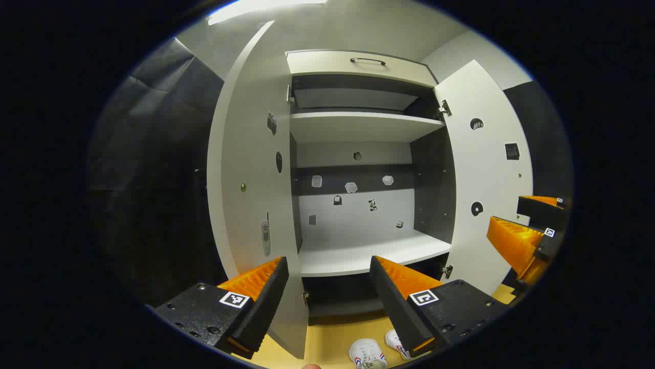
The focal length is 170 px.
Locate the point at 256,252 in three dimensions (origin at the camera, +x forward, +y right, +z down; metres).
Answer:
(0.153, -0.078, 0.082)

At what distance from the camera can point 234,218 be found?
12.0 cm

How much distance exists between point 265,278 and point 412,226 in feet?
2.349

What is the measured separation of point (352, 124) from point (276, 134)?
0.296 meters

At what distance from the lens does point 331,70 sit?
0.370m

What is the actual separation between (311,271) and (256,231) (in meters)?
0.307

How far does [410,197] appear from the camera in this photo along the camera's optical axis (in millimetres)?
662

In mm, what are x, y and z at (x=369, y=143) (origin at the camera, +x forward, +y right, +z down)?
(658, 173, -204)

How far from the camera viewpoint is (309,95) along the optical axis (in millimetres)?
522

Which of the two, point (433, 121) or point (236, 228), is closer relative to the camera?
point (236, 228)

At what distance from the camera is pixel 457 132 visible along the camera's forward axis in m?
0.358

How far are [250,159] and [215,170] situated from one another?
61 millimetres

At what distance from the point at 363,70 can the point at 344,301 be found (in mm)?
949

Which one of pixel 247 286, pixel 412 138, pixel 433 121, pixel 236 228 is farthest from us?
pixel 412 138

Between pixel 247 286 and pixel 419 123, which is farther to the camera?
pixel 419 123

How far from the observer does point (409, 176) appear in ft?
2.173

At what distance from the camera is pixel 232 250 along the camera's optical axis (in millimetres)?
108

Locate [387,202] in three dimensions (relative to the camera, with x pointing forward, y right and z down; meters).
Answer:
(0.657, 0.251, 0.077)

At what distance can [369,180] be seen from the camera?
0.655 m

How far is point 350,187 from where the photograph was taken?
2.140 ft

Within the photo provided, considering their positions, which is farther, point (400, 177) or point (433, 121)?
point (400, 177)

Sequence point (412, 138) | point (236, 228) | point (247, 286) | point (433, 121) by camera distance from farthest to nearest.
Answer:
point (412, 138) → point (433, 121) → point (236, 228) → point (247, 286)

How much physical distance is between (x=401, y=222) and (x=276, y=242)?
1.965 ft
